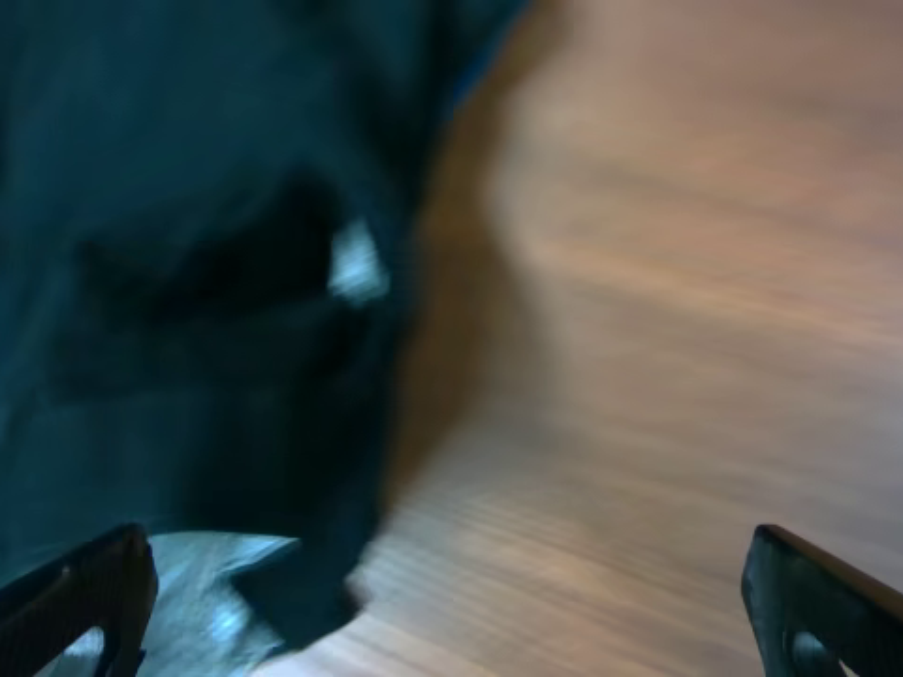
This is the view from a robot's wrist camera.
**Question:** can u tell if the dark fabric seen at (142, 375) is left or right of gripper
**Answer:** Left

**Question:** Forward gap along the tool axis between gripper tips and the dark fabric seen at (142, 375), in inches?
**Answer:** About 6.8 in

